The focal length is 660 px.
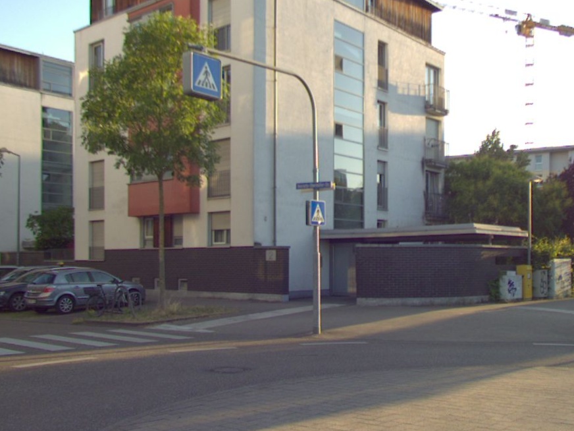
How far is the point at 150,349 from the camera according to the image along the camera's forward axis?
43.9 ft

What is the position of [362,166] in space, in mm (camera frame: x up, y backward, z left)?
(2169, -29878, -3468)

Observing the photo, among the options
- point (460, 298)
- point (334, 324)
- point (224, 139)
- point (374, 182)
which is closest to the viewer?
point (334, 324)

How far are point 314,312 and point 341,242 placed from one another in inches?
288

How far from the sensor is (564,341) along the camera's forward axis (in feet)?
49.0

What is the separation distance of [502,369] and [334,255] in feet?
57.0

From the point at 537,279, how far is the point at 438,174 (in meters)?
11.9

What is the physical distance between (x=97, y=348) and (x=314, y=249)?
14.4 m

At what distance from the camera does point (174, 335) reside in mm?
16384

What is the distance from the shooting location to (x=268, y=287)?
23994 millimetres

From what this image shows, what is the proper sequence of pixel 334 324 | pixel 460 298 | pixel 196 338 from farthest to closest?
pixel 460 298 → pixel 334 324 → pixel 196 338

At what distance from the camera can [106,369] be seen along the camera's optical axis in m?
10.5

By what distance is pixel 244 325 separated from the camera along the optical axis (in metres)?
18.0

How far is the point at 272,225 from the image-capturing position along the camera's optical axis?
2537 centimetres

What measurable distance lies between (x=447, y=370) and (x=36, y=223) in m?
30.8

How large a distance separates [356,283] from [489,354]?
14.0 m

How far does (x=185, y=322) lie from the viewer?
1876 cm

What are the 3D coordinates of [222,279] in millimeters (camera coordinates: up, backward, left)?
(-2454, -25681, 2500)

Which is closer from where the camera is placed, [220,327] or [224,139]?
[220,327]

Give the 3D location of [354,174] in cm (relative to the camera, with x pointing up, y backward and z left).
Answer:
(179, -2945, -305)

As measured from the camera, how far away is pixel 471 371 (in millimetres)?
10053

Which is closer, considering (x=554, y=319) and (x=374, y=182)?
(x=554, y=319)

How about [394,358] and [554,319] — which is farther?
[554,319]
